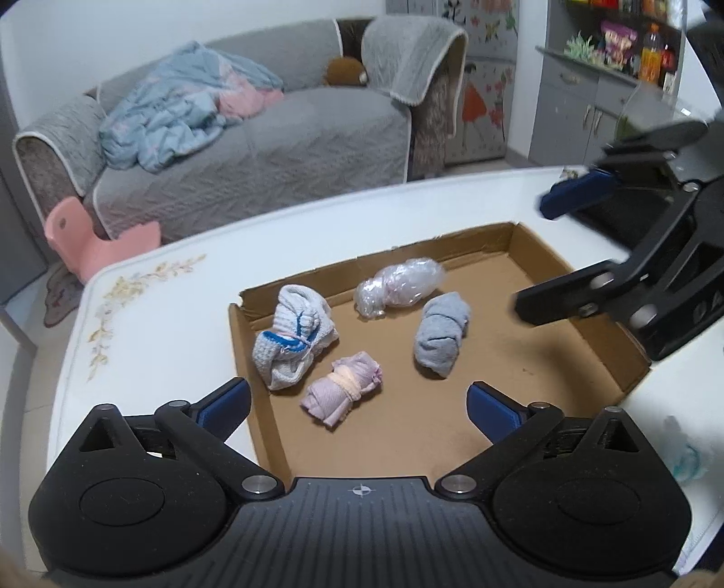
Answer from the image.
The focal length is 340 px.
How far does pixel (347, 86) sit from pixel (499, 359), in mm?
1427
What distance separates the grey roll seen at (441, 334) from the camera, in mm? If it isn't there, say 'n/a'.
271
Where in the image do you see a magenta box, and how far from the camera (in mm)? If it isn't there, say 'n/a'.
n/a
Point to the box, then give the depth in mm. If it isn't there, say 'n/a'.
(602, 344), 278mm
